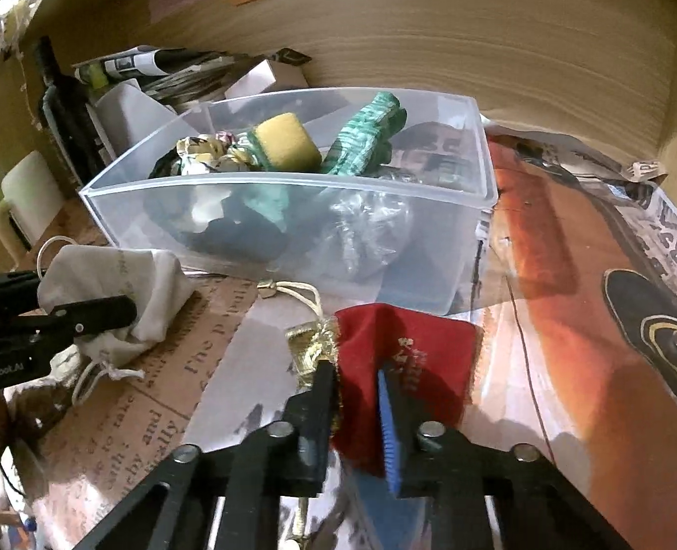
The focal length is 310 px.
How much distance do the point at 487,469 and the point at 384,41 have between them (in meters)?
0.370

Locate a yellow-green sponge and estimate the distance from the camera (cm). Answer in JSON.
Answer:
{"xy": [286, 142], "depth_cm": 15.5}

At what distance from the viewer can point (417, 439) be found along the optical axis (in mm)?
72

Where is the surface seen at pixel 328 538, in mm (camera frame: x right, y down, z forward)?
(-5, 93, 78)

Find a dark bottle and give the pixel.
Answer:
[67,107]

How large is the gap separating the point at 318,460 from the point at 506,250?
16.6cm

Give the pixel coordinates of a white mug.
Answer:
(23,202)

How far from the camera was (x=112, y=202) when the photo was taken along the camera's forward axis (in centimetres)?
15.7

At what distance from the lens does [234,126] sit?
0.274m

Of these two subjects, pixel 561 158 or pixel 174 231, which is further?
pixel 561 158

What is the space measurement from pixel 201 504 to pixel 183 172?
0.171 meters

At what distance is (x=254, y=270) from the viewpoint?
17.1cm

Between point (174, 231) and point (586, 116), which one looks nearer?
point (174, 231)

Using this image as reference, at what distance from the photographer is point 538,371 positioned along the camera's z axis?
11.2 centimetres

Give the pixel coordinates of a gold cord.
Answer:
(304, 287)

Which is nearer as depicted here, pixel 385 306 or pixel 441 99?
pixel 385 306

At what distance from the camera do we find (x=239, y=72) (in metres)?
0.277

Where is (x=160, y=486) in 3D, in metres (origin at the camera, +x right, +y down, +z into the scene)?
(-0.044, 0.050, 0.051)

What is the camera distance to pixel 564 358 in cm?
11.2

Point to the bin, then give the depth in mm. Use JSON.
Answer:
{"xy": [286, 187], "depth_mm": 115}

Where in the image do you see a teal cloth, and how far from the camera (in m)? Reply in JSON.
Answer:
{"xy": [365, 132], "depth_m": 0.157}

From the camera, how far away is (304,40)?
0.953 feet

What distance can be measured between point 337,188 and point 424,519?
0.122 metres
